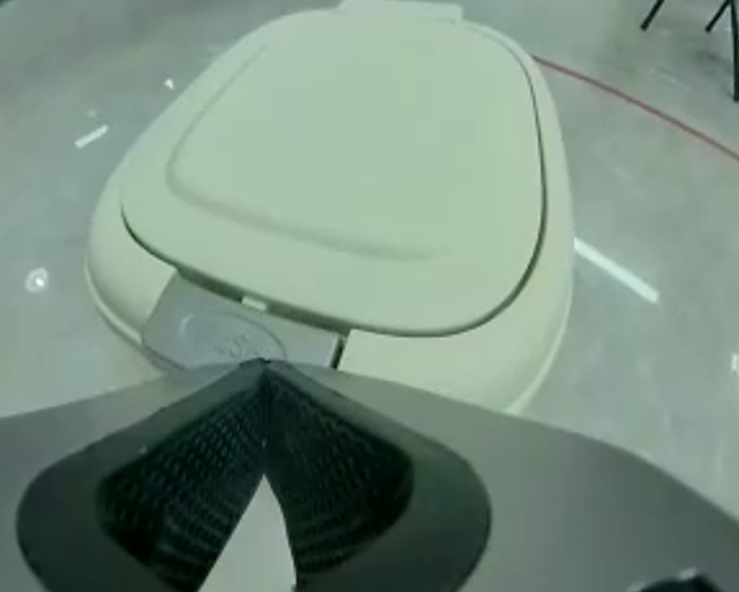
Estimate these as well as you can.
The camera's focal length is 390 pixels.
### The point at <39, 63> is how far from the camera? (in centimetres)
84.0

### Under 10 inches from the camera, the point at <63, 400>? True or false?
false

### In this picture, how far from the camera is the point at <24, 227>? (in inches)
22.5

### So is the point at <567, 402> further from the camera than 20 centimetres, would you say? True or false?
true

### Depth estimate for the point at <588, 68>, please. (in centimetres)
90.8

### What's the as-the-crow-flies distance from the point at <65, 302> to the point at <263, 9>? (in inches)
46.8

